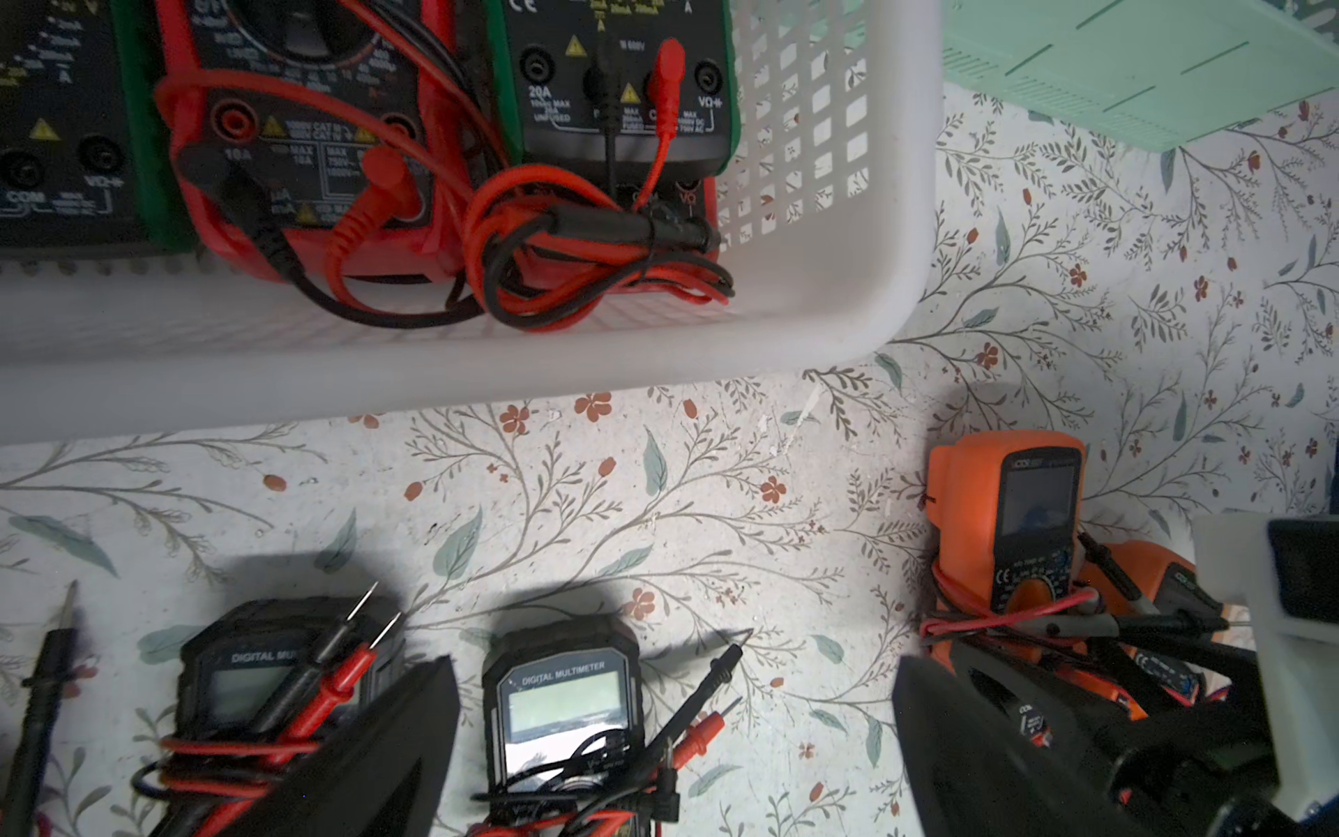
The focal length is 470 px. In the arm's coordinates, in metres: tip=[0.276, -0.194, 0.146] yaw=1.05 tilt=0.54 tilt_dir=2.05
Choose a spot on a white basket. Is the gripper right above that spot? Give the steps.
White basket: pixel (150, 318)
Going straight down, the gripper lands at: (580, 525)
Gap right in the picture ~ -0.156 m
Gap up in the picture ~ 0.082 m
Picture right, in the arm's axes = (cos(yaw), sin(yaw)) = (cos(1.05), sin(1.05)) = (0.498, 0.867)
Picture up, in the arm's axes = (-sin(yaw), cos(yaw)) = (-0.867, 0.498)
Move = gap right * picture right + gap up * picture up = -0.156 * (0.498, 0.867) + 0.082 * (-0.867, 0.498) = (-0.149, -0.094) m
Goal = tip + move = (0.276, -0.194) + (-0.149, -0.094) = (0.127, -0.288) m
Length of the move = sqrt((-0.149)**2 + (-0.094)**2) = 0.176 m
Lined up (within 0.02 m)? 0.176 >= 0.02, so no
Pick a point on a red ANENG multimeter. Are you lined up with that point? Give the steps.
Red ANENG multimeter: pixel (304, 42)
Going straight down, the gripper lands at: (580, 525)
Gap right in the picture ~ -0.084 m
Gap up in the picture ~ 0.149 m
Picture right, in the arm's axes = (cos(yaw), sin(yaw)) = (cos(1.05), sin(1.05)) = (0.498, 0.867)
Picture up, in the arm's axes = (-sin(yaw), cos(yaw)) = (-0.867, 0.498)
Move = gap right * picture right + gap up * picture up = -0.084 * (0.498, 0.867) + 0.149 * (-0.867, 0.498) = (-0.171, 0.001) m
Goal = tip + move = (0.276, -0.194) + (-0.171, 0.001) = (0.105, -0.193) m
Length of the move = sqrt((-0.171)**2 + 0.001**2) = 0.171 m
Lined up (within 0.02 m)? 0.171 >= 0.02, so no
